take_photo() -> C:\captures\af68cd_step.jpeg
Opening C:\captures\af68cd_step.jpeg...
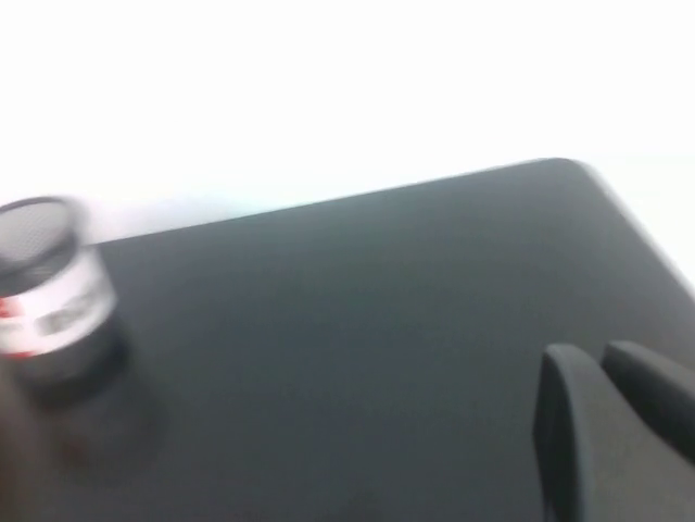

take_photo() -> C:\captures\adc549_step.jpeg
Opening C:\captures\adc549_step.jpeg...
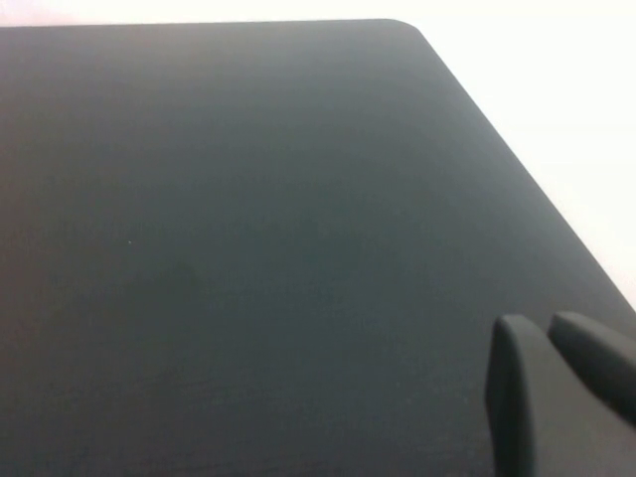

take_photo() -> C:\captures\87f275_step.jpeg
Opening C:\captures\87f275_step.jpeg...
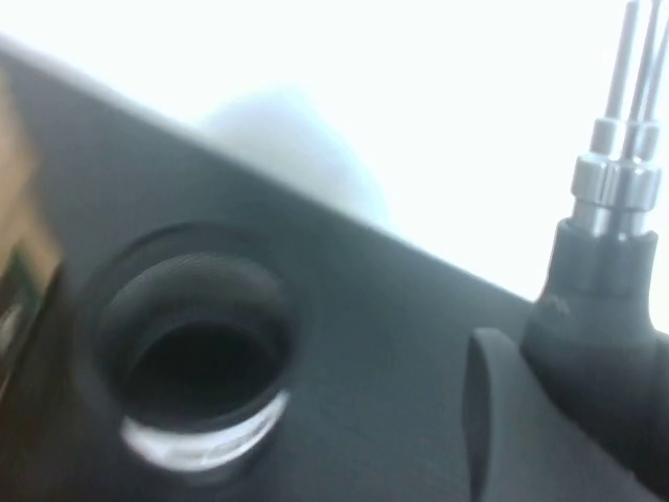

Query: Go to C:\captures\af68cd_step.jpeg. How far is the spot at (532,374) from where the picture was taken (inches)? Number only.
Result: 14.7
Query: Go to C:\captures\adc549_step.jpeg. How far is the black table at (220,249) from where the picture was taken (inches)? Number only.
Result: 11.4
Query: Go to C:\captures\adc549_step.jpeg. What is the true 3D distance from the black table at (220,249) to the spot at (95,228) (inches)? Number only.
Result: 2.4
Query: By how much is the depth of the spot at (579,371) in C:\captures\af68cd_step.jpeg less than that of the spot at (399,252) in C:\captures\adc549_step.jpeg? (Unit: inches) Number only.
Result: 7.7
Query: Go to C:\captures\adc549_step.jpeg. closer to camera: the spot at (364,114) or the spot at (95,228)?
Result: spot at (95,228)
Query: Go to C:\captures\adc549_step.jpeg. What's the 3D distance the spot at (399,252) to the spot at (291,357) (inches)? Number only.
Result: 3.4
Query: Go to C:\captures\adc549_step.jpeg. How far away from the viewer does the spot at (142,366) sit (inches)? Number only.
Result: 9.3
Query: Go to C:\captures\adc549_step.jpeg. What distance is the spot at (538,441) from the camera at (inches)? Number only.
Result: 2.9
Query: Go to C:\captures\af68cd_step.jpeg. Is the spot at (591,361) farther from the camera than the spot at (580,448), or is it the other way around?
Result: spot at (591,361)
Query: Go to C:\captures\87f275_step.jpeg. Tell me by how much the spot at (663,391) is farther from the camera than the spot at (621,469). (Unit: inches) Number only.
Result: 0.8
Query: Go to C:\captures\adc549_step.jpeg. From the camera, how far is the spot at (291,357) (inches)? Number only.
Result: 9.7
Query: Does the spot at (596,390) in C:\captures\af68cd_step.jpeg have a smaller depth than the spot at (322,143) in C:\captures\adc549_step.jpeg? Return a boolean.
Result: true
